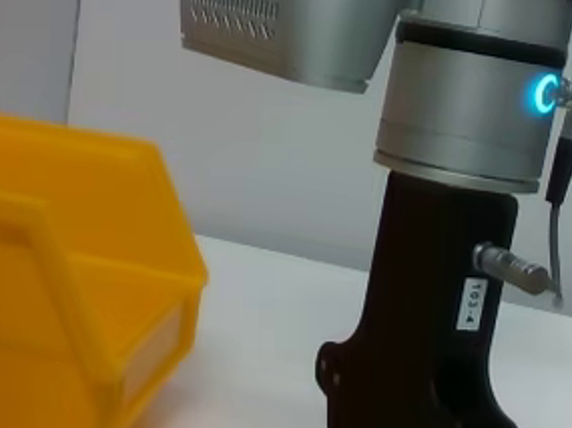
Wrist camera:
- How far into the scene is the spot at pixel <151, 404>, counting from the camera?
- Around 0.591 m
- From this vantage point, how far off is the spot at pixel <39, 115>?
- Around 0.877 m
- How much distance separates the camera from the spot at pixel <9, 13>?
- Around 0.801 m
- In this picture, how far from the camera is the spot at pixel <195, 115>?
- Around 0.895 m
- Find the real distance, not the image one, between the spot at pixel <195, 115> and the spot at pixel <9, 13>.
- Around 0.161 m
- How far is the spot at pixel <524, 21> from the spot at pixel <528, 109>?
- Around 0.029 m
- For the log: distance between the spot at pixel <39, 115> and the spot at pixel <151, 404>?
- Around 0.348 m
- Does the spot at pixel <528, 109> appear deeper in the image than the spot at pixel <49, 406>? Answer yes or no.
- No
